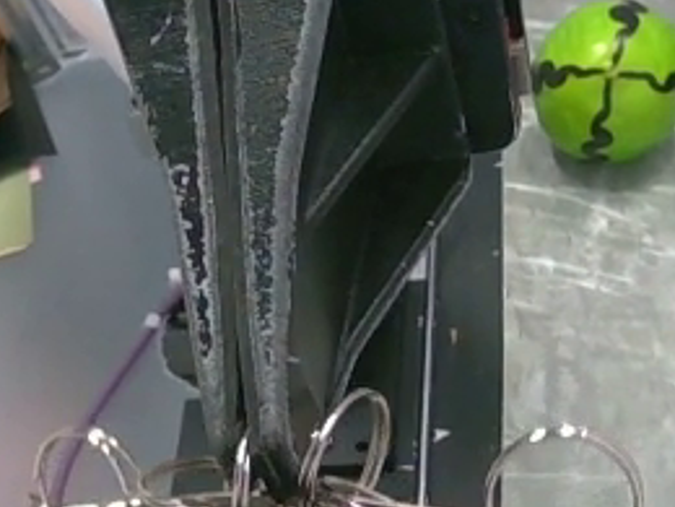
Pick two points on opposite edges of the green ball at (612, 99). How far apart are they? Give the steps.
Actual span ≈ 7.8 cm
Endpoints: (612, 1), (612, 159)
Apparent span = 159 - 1 = 158 px
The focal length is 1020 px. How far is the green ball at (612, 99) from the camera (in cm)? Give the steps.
Depth = focal length * actual span / apparent span = 1020 * 7.8 / 158 = 50.4 cm
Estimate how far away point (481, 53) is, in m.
0.175
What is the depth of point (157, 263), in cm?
61.2
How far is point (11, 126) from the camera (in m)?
0.723
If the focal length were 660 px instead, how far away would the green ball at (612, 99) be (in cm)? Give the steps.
Depth = focal length * actual span / apparent span = 660 * 7.8 / 158 = 32.6 cm
